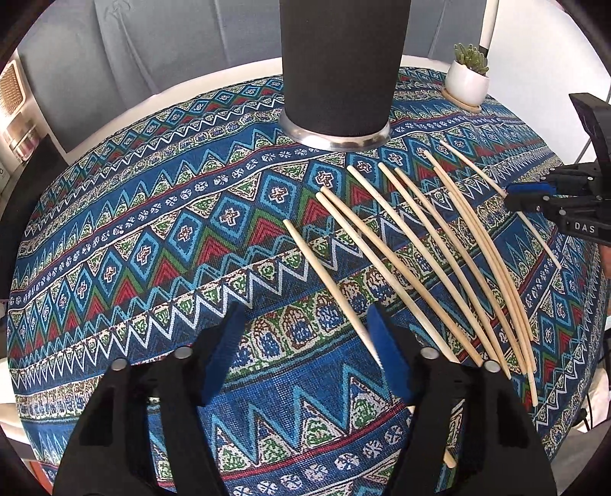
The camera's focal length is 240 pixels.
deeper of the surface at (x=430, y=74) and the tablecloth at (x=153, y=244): The surface at (x=430, y=74)
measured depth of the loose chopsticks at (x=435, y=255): 14.2 cm
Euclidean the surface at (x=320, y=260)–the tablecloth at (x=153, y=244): 12.1 cm
